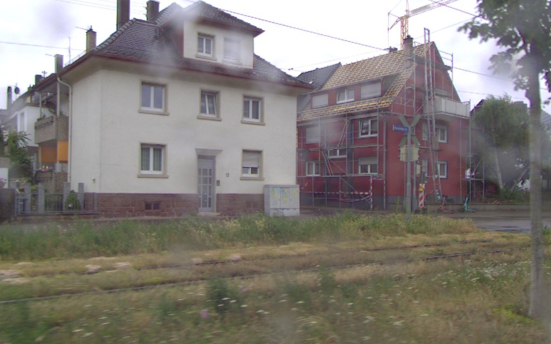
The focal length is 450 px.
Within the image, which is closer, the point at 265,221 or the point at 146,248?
the point at 146,248

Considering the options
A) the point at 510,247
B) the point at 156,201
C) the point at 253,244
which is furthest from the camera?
the point at 156,201

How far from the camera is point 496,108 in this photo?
38016mm

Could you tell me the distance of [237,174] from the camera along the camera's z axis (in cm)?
2298

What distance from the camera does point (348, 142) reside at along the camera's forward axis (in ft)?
111

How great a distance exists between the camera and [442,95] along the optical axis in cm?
3827

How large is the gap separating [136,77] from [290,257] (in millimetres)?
13599

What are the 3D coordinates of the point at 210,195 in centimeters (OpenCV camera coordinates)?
(-327, 114, 2246)

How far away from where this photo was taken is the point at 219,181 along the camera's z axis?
73.6ft

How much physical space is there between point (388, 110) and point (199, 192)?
608 inches

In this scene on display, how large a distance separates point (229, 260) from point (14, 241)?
4.60 metres

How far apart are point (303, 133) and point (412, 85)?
934 cm

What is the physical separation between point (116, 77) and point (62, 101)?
946 cm

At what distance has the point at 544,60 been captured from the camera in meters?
5.17

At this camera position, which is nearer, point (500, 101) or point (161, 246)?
point (161, 246)

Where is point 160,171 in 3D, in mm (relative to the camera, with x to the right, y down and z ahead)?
(-5321, -23, 20419)

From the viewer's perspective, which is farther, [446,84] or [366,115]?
[446,84]

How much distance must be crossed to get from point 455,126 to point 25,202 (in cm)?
3323

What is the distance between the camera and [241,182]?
23.2m

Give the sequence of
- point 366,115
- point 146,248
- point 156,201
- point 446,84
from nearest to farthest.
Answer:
point 146,248 → point 156,201 → point 366,115 → point 446,84

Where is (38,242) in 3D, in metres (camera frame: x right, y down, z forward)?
(-5.13, 1.47, 9.22)

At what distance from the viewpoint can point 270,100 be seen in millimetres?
24357

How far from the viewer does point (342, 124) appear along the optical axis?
116ft
